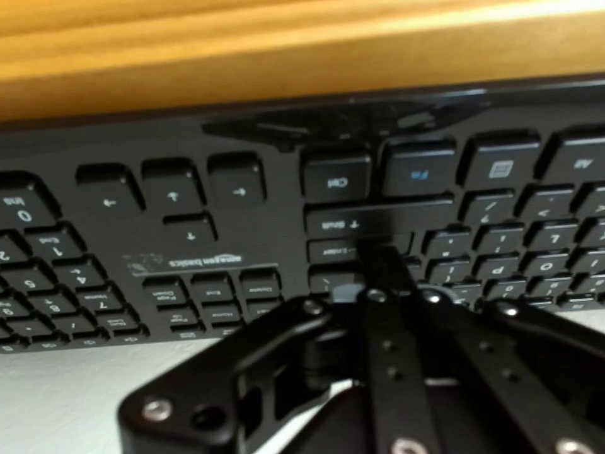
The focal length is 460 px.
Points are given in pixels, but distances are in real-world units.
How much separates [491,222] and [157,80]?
0.380 feet

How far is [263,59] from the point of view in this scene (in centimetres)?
11.9

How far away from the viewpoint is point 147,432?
7.9 cm

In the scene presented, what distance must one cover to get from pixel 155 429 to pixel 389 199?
97 millimetres

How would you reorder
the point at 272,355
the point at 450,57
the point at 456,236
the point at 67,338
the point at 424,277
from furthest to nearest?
the point at 67,338, the point at 424,277, the point at 456,236, the point at 450,57, the point at 272,355

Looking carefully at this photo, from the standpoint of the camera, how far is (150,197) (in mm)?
136

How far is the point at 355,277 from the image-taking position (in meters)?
0.178

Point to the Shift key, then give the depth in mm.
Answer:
[379,217], 151 mm

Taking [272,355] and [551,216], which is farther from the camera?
[551,216]

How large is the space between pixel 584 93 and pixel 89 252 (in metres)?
0.159

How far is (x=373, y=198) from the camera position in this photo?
14.7 cm

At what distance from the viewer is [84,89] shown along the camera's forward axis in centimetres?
12.3

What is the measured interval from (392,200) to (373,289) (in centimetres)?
3.2

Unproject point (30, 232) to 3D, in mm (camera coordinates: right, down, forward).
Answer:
(-87, 2, 146)

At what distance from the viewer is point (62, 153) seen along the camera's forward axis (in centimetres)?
12.5

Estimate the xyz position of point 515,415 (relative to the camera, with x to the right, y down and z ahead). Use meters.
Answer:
(0.035, 0.031, 0.077)

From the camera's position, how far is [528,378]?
89mm

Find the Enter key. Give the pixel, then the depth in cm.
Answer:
(328, 251), 16.8 cm

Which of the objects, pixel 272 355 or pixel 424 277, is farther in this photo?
pixel 424 277
